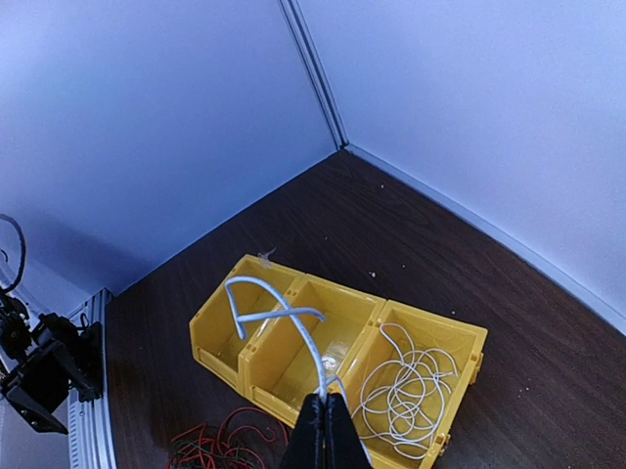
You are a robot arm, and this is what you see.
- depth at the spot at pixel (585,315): 32.5 cm
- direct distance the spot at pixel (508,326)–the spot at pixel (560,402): 12.2 cm
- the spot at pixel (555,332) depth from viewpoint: 33.0 cm
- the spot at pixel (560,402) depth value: 27.2 cm
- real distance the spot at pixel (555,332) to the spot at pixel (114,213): 84.6 cm
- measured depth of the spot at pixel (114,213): 66.0 cm
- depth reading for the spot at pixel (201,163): 71.1 cm
